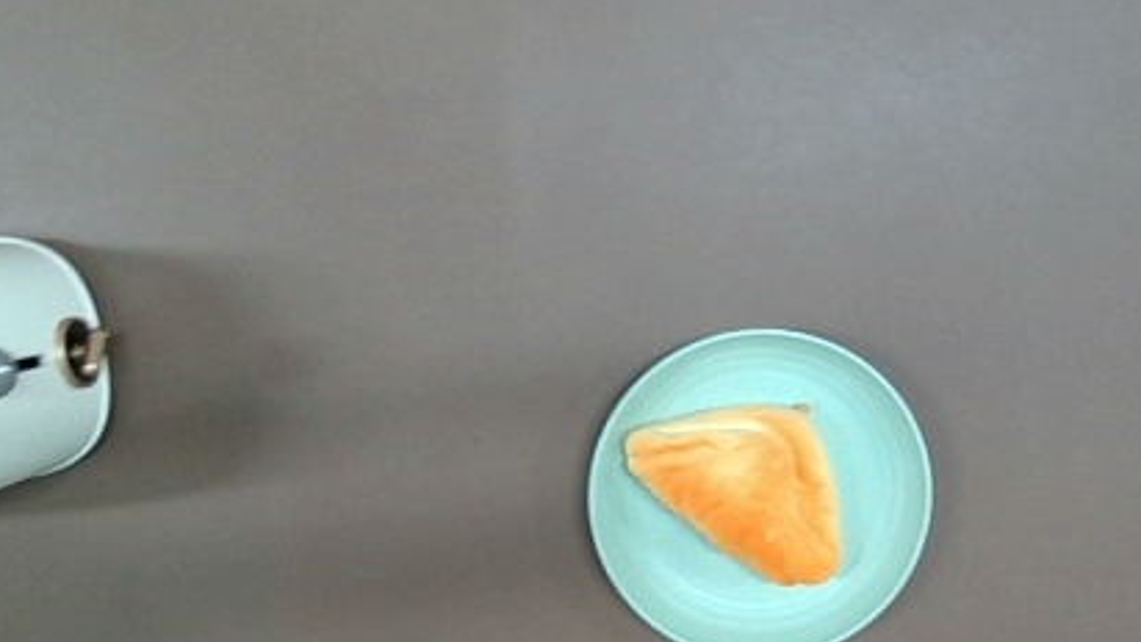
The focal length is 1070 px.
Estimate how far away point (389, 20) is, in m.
0.601
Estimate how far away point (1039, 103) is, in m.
0.620
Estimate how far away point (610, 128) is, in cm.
61.3
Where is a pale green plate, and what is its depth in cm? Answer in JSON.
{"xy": [679, 585], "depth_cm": 63.8}
